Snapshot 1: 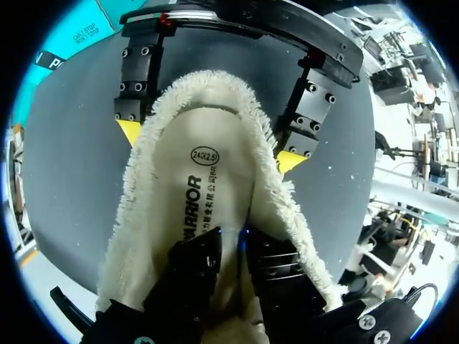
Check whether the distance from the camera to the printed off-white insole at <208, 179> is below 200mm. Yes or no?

yes

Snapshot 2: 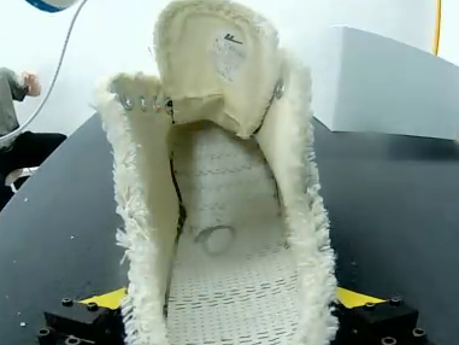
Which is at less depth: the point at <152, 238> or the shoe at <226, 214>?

The point at <152, 238> is nearer.

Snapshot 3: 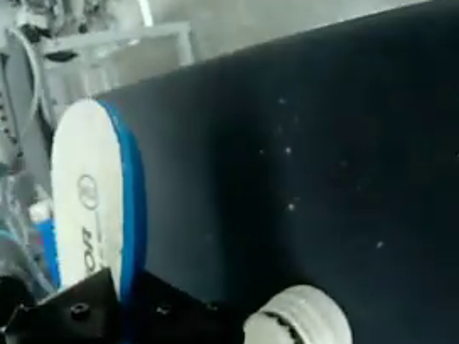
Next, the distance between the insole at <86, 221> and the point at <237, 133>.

Roughly 185mm.

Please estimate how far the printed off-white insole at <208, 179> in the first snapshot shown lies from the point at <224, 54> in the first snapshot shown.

About 110mm.

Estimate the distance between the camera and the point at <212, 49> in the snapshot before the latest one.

I'd estimate 147mm.

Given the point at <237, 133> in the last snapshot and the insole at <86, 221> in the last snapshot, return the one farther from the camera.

The point at <237, 133> in the last snapshot is more distant.

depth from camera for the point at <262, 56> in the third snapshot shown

Estimated at 235mm.

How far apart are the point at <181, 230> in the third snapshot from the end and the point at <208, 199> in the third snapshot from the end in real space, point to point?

~29mm

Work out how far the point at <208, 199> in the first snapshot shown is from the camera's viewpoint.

It's 99mm away.

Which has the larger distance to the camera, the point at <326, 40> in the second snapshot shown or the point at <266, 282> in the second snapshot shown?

It would be the point at <326, 40> in the second snapshot shown.

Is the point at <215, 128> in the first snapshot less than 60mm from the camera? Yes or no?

no

